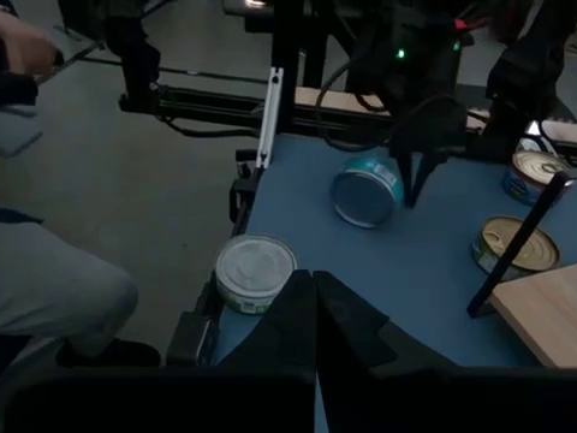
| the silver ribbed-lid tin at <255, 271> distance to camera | 15.3 in. |
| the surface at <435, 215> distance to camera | 20.5 in. |
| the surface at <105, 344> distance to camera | 41.2 in. |
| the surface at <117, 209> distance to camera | 64.6 in. |
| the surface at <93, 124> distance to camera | 82.6 in. |
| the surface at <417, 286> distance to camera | 17.1 in. |
